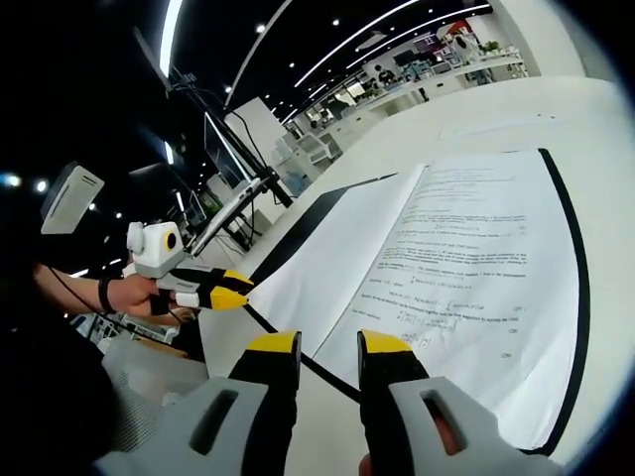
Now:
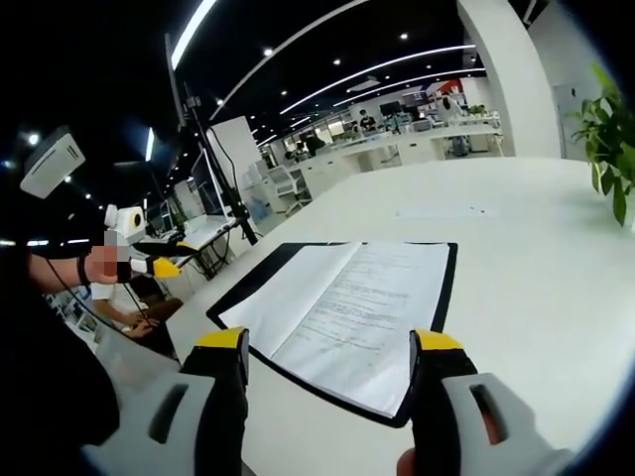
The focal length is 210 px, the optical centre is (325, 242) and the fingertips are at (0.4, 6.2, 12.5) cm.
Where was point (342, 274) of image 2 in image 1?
[410, 204]
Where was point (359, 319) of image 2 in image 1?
[460, 268]
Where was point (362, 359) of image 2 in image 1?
[489, 346]
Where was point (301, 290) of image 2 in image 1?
[353, 238]
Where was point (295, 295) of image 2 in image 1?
[345, 247]
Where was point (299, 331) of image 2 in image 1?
[357, 305]
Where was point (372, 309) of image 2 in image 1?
[476, 248]
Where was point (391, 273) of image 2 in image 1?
[483, 189]
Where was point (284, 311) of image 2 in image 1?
[333, 272]
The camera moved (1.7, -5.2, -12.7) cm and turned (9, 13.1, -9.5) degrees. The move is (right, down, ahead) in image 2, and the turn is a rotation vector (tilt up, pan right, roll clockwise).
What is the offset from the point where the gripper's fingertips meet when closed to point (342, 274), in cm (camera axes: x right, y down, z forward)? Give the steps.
Same point in image 1: (410, 204)
Lens distortion: small
Without the rotation = (410, 204) rotated by (-9, -13.1, 9.5) degrees = (360, 248)
Disparity in y = 248 - 274 = -26 px
Pixels from centre = 248 - 242 = 6 px
Depth = (focal length * move down - pixels from centre * move ahead) / disparity = (210 * (-5.2) - 6 * (-12.7)) / (-26) = (-1092 - (-76.2)) / (-26) = -1015.8 / (-26) = 39.1 cm
Right of the camera = (x - centre x) * depth / focal length = (342 - 325) * 39.1 / 210 = 3.2 cm
Down from the camera = (y - centre y) * depth / focal length = (274 - 242) * 39.1 / 210 = 6.0 cm
From the fingertips = (right, down, depth) - fingertips = (3.2, 6.0, 39.1) - (0.4, 6.2, 12.5) = (2.8, -0.2, 26.6) cm
Between the fingers? no
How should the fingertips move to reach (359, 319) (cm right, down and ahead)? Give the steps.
Same point in image 1: (460, 268)
Lens distortion: too large to triangulate
Depth: about 27.3 cm
Right of the camera: about 4.7 cm
Down from the camera: about 10.6 cm
From the fingertips = (right, down, depth) - fingertips = (4.7, 10.6, 27.3) - (0.4, 6.2, 12.5) = (4.3, 4.4, 14.8) cm
Between the fingers? no
